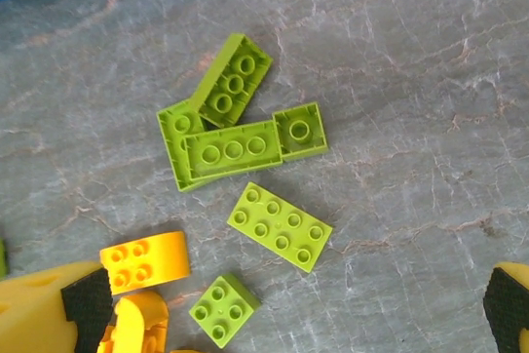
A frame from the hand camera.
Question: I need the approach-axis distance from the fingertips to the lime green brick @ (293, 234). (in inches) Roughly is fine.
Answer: About 5 in.

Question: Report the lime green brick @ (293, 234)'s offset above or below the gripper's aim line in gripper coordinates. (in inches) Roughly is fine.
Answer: Down by 4 in.

